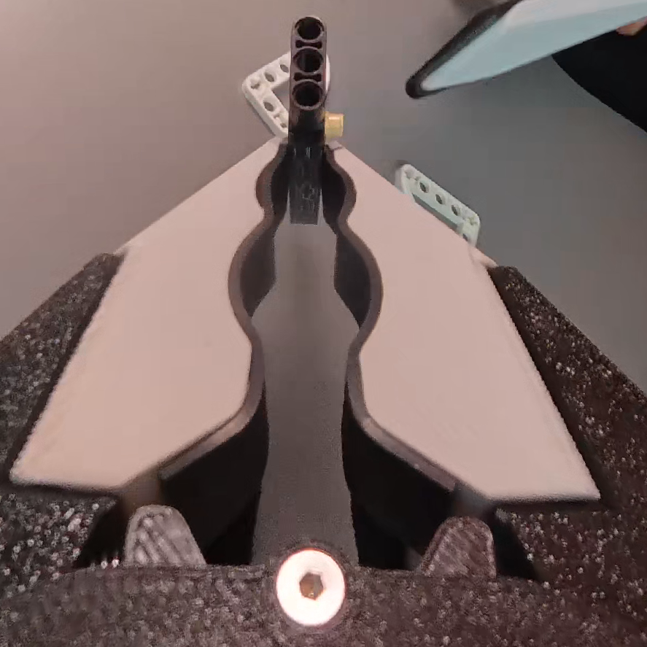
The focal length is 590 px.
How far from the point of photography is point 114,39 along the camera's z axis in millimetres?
164

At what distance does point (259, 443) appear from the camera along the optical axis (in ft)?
0.260

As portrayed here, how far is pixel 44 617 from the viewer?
55mm

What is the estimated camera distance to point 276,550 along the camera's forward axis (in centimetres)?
17.1

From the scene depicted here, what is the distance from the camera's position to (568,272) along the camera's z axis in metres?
0.256

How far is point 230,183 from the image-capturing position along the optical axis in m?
0.111

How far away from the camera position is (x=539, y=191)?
0.255m

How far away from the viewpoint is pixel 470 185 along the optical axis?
0.234 meters
